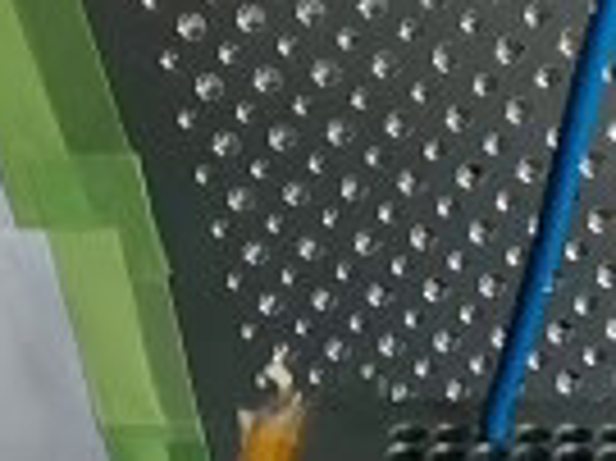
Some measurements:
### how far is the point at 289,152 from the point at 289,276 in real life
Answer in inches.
~1.9 inches

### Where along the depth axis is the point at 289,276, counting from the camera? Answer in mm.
481 millimetres from the camera.

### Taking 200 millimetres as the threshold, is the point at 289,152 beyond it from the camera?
Yes

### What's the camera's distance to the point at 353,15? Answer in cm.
I'd estimate 43.0 centimetres.

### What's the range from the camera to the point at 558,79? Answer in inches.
Its depth is about 16.5 inches.

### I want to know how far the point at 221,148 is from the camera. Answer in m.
Roughly 0.465 metres from the viewpoint.

